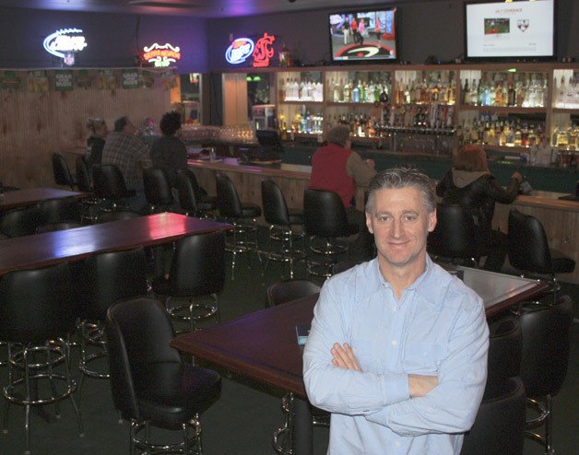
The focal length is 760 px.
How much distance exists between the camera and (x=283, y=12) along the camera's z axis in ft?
38.9

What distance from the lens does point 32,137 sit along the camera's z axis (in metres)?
11.2

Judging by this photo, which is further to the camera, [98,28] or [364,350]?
[98,28]

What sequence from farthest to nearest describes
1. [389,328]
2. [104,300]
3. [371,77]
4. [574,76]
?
[371,77]
[574,76]
[104,300]
[389,328]

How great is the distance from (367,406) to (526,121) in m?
7.81

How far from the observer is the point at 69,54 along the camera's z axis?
11.5 m

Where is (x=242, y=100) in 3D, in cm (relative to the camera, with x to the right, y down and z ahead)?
(-85, -226, 1358)

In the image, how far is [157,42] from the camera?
12562mm

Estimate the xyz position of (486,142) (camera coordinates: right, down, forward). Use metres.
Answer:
(2.47, -1.07, 9.53)

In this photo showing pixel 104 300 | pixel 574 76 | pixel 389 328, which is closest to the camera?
pixel 389 328

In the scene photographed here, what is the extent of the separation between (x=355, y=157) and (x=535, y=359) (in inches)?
144

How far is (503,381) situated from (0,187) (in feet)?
19.4

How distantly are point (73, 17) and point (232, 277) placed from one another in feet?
20.4

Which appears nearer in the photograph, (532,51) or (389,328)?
(389,328)

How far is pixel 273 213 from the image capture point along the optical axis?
22.8ft

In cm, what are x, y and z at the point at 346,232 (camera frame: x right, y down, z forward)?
(49, 4, 650)

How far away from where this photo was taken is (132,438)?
3445 millimetres

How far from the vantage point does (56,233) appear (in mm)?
5387

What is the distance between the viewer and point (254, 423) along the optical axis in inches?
172

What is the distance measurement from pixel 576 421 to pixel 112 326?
2697mm

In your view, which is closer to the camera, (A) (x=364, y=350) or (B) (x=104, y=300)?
(A) (x=364, y=350)

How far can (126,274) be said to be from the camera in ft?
15.1

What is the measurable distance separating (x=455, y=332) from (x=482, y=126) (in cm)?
795
